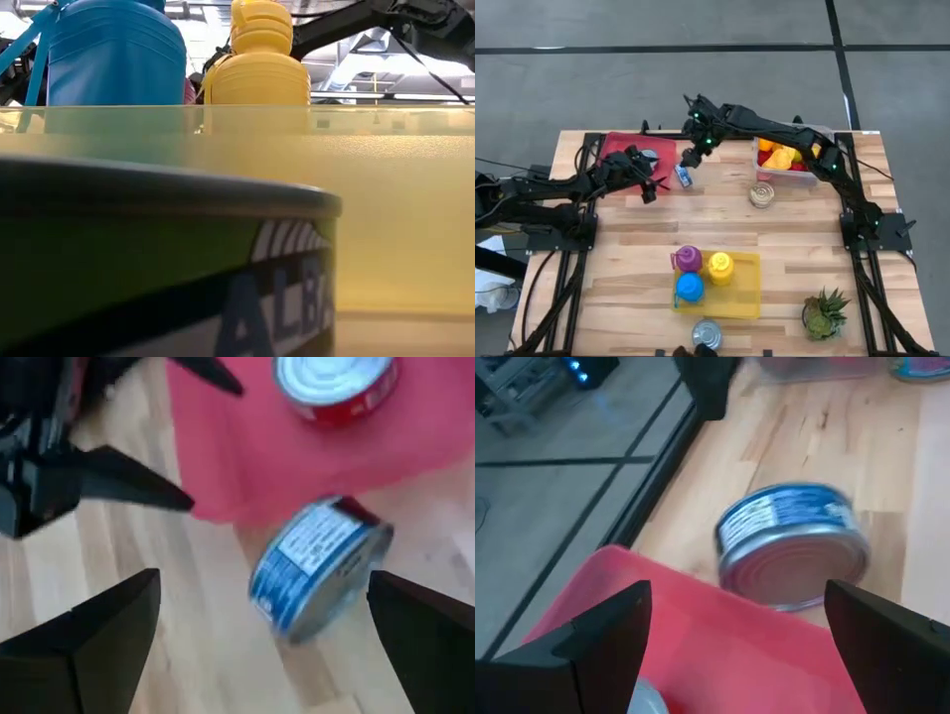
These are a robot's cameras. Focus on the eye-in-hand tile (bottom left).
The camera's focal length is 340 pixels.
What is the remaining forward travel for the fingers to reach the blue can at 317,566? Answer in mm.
41 mm

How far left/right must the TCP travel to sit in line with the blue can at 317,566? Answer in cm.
right 2.7 cm

